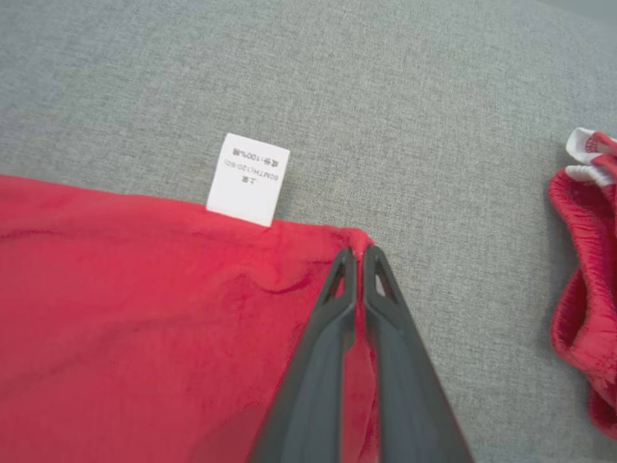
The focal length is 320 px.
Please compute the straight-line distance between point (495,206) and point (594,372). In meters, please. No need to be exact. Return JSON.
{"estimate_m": 0.08}

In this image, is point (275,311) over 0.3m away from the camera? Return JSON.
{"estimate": false}

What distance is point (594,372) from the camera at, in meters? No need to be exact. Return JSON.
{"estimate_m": 0.11}

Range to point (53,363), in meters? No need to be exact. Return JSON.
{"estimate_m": 0.12}

